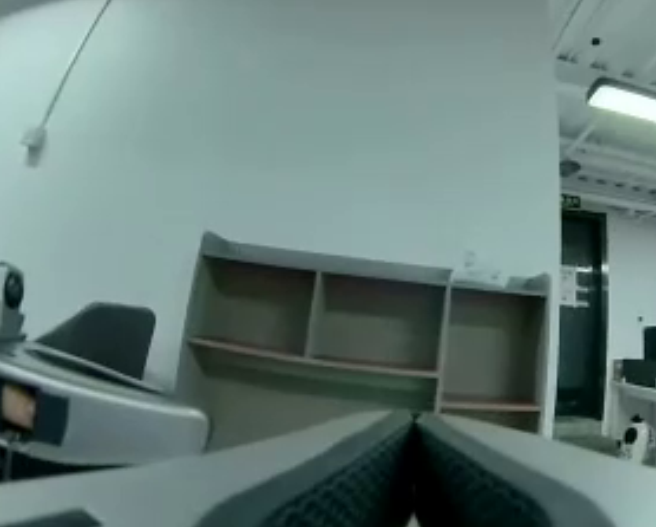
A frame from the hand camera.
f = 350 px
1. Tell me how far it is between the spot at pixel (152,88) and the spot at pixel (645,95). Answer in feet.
7.5 ft
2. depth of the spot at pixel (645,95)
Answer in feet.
4.1 ft
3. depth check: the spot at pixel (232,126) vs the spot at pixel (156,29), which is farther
The spot at pixel (156,29)
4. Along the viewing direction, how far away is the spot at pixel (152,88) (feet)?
3.9 ft
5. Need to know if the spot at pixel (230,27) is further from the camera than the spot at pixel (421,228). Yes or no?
Yes
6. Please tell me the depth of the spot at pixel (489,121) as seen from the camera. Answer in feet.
3.2 ft
